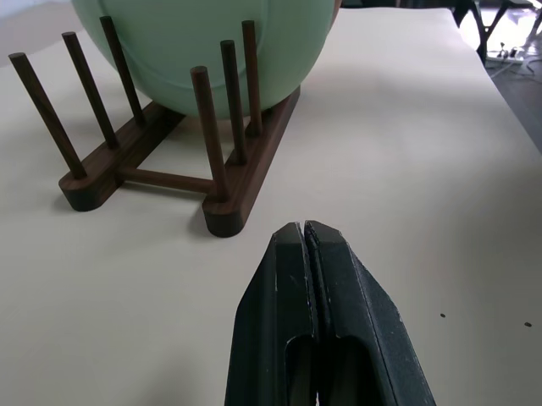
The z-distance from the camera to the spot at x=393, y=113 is 31.6 cm.
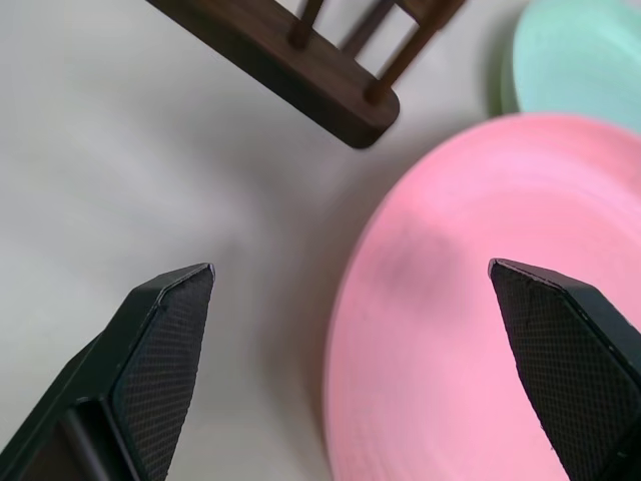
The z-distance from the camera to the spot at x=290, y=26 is 16.6 cm.
